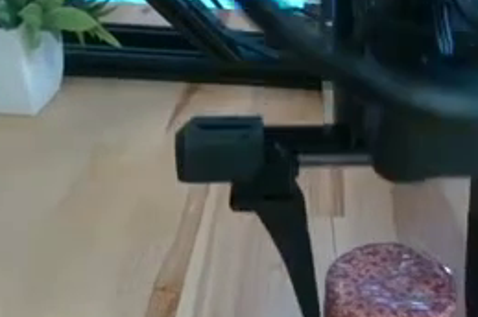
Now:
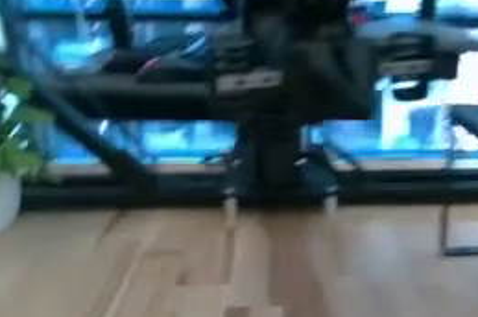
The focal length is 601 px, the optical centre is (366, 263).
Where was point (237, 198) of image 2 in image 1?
[336, 78]
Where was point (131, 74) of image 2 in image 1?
out of view
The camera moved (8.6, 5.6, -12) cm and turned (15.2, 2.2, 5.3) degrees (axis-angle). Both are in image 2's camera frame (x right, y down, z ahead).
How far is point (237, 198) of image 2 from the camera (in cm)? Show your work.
Match in image 1: (336, 78)
Lens distortion: small
With the camera's turn undone = (336, 78) rotated by (-15.2, -2.2, -5.3) degrees = (305, 247)
Disparity in x = 305 - 237 = 68 px
Pixels from centre = 305 - 366 = -61 px
Depth = (focal length * move right - pixels from centre * move ahead) / disparity = (601 * 8.6 - (-61) * (-12)) / 68 = (5168.6 - 732) / 68 = 4436.6 / 68 = 65.2 cm
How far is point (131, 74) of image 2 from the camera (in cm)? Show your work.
Match in image 1: out of view, so can't triangulate
Estimated depth: about 101.9 cm
